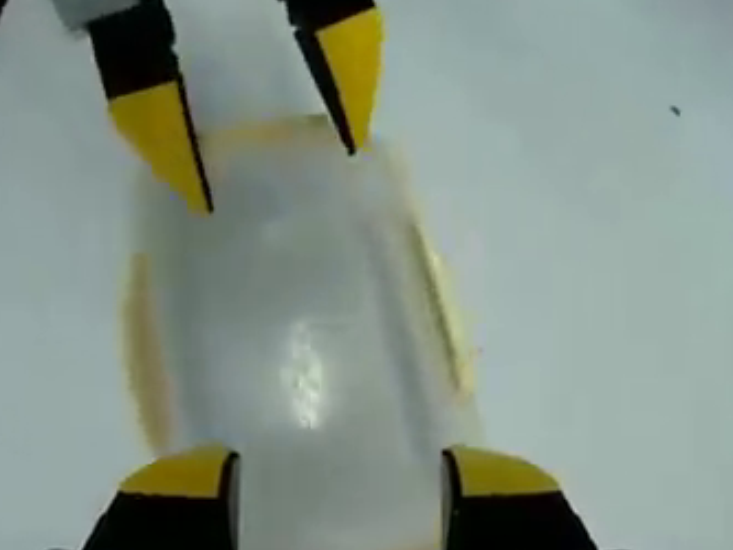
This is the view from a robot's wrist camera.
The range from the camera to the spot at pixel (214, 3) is 31.0 cm.
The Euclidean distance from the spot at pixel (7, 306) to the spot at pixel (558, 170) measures 35.2 cm.
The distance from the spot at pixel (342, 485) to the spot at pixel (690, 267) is 27.0 cm.
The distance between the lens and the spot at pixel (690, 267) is 27.5 cm.
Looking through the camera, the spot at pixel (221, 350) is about 21.9 cm away.
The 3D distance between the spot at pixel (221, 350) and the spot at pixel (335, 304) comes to 6.2 cm.
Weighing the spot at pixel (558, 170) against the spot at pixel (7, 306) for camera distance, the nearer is the spot at pixel (7, 306).
